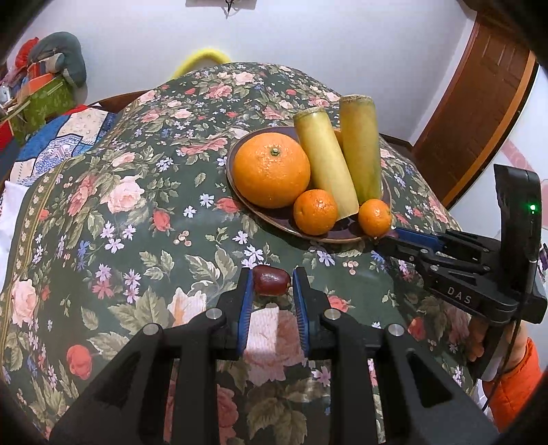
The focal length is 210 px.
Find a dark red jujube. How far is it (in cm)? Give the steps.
Pixel: (270, 283)
Edges: (271, 266), (271, 296)
Span in pixels = 296 - 266 = 30 px
True span ≈ 1.9 cm
Depth = focal length * true span / span in pixels = 210 * 1.9 / 30 = 13.3 cm
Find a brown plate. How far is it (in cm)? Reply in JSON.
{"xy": [240, 192], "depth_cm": 17.3}
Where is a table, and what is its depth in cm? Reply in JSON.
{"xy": [137, 223], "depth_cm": 15.1}
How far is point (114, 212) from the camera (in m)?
0.145
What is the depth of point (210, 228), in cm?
17.0
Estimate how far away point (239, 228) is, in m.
0.175
